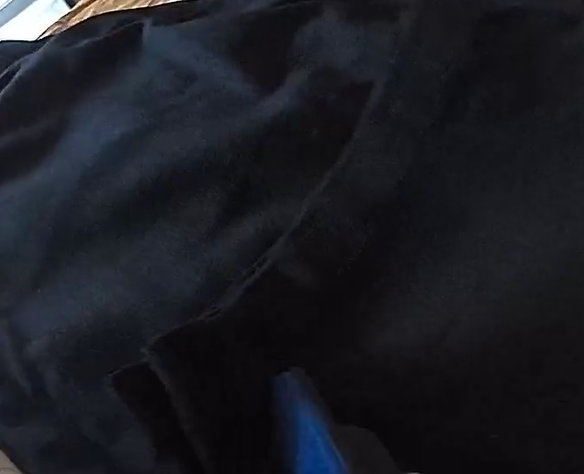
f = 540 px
1. which one closer to camera, the point at 541,112 or the point at 583,269?
I'd say the point at 583,269.
2. which one closer to camera, the pants @ 486,201 or the point at 54,82?
I'd say the pants @ 486,201.
3. which one closer to camera, the point at 394,73 or the point at 133,229?
I'd say the point at 394,73.
4. How far is the point at 405,253 from where the picture was taken? (in cm)
It's roughly 15 cm from the lens.
5. Where along the depth axis is the point at 241,251, counting from the camera? (in cm)
Depth: 17 cm.
6. How far from the point at 541,112 is the pants @ 486,201? (in cm)
About 4 cm.
7. How far do you reckon the point at 241,251 is from the point at 394,73? (in cm)
I'd say 7 cm.
